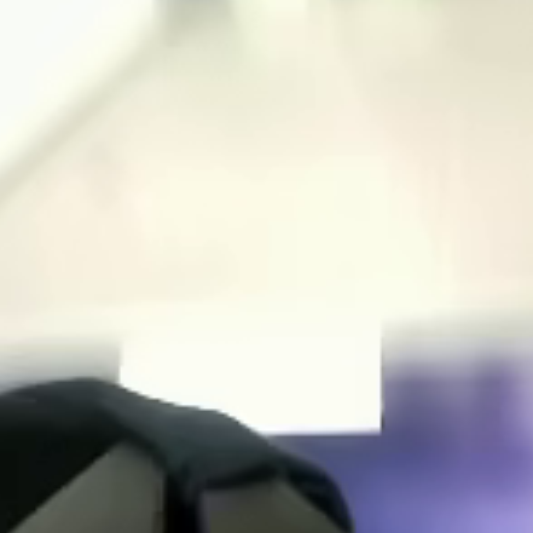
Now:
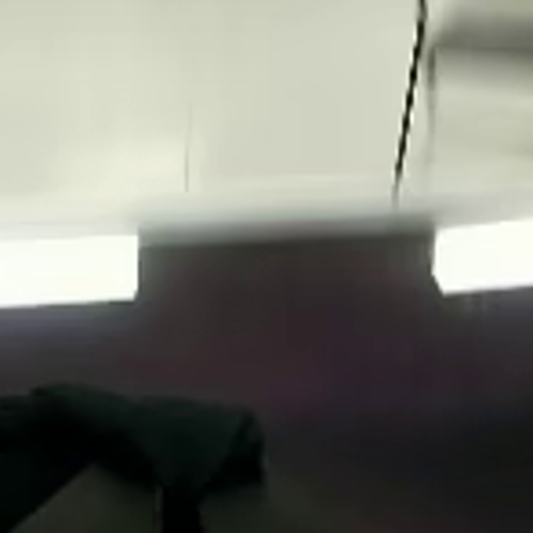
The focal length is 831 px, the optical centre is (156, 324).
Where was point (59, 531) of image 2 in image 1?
on the gripper
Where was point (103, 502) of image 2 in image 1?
on the gripper
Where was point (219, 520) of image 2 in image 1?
on the gripper
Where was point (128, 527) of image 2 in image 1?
on the gripper
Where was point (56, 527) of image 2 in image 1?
on the gripper
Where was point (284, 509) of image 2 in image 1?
on the gripper
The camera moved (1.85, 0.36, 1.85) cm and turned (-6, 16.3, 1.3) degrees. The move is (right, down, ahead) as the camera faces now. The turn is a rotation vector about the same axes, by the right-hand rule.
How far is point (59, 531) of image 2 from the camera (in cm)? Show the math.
Same point in image 1: it moves with the camera, so can't triangulate
Estimated depth ≈ 11.2 cm
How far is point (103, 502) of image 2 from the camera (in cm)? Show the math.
Same point in image 1: it moves with the camera, so can't triangulate
Estimated depth ≈ 12.1 cm
